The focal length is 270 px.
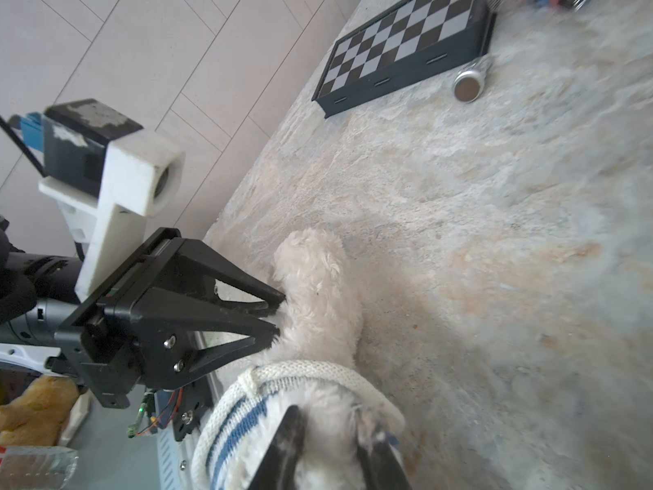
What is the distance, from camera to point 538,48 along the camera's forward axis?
28.3cm

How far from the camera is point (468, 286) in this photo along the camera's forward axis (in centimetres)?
22.1

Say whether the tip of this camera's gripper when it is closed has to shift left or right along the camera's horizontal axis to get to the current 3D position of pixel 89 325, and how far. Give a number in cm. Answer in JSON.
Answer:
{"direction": "left", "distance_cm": 11.8}

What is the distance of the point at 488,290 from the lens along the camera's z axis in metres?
0.211

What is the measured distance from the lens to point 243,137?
2.133 ft

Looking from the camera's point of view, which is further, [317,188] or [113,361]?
[317,188]

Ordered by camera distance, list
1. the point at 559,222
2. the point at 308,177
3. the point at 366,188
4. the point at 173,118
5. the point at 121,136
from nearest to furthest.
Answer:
the point at 121,136 → the point at 559,222 → the point at 366,188 → the point at 308,177 → the point at 173,118

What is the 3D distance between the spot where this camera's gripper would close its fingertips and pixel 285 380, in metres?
0.035

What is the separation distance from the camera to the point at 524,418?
0.165 m

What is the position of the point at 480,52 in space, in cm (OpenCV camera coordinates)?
(17.0, -19.8, 32.2)

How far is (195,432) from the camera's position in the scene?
336mm

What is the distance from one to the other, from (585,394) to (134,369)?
26.1 cm

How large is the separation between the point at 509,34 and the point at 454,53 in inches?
2.11

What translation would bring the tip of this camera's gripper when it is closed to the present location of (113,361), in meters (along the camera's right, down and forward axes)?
(-0.110, 0.001, 0.050)

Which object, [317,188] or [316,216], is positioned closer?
[316,216]

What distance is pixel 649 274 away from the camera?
163 mm

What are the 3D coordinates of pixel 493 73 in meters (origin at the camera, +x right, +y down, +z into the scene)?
(0.174, -0.166, 0.303)

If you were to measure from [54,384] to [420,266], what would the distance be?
0.840 metres

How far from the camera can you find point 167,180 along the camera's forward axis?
14.3 centimetres

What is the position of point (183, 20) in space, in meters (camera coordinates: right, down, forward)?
(-0.262, -0.385, 0.531)

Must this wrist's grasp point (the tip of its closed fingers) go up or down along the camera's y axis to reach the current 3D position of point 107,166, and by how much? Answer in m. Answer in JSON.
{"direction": "up", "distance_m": 0.088}

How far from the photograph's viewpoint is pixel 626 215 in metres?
0.182

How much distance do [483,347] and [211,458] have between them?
183mm

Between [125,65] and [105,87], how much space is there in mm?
50

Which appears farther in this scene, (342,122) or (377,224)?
(342,122)

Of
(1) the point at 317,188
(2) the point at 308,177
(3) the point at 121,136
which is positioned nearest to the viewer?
(3) the point at 121,136

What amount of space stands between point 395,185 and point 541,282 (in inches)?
6.63
